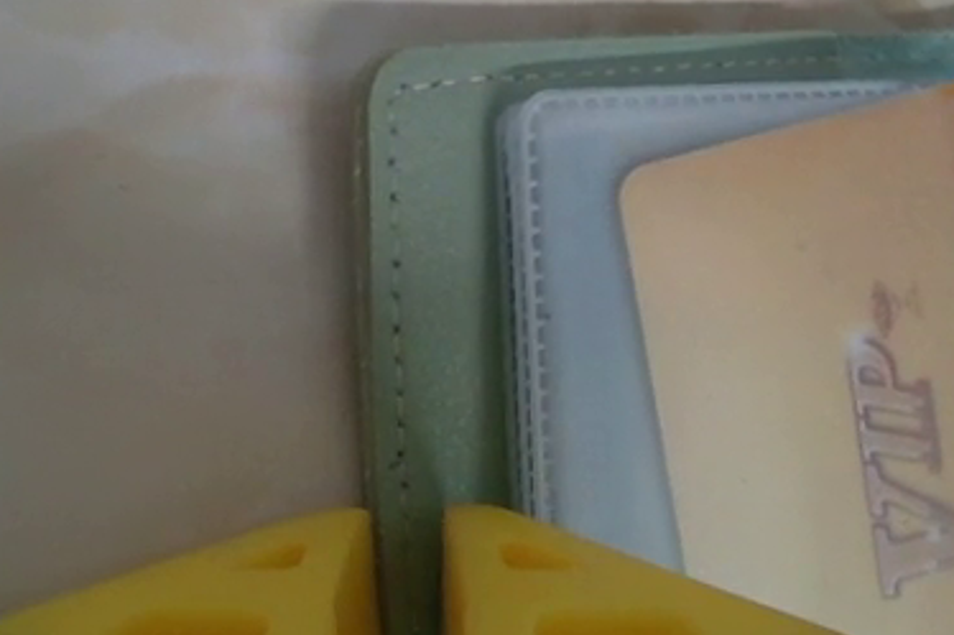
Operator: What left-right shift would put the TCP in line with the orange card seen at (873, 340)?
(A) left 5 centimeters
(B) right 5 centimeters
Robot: (B) right 5 centimeters
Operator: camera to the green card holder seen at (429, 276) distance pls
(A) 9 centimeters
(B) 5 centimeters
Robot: (A) 9 centimeters
